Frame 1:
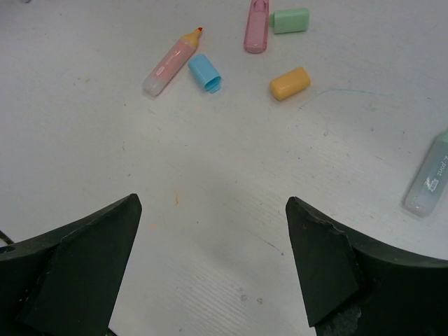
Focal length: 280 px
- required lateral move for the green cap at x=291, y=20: right
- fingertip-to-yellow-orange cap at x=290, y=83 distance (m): 0.195
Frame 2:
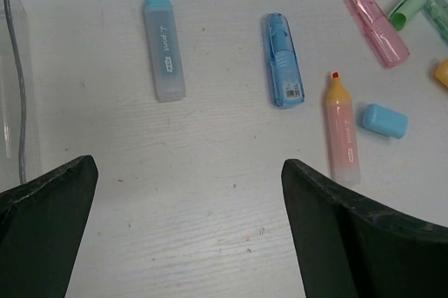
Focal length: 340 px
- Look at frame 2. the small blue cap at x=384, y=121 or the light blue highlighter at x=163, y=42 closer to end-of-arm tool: light blue highlighter
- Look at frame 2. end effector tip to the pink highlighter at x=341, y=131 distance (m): 0.203
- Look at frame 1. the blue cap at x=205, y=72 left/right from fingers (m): left by 0.016
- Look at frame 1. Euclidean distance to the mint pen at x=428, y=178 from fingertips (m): 0.224
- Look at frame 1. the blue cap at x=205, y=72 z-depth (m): 0.308
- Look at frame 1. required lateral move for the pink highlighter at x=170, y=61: left
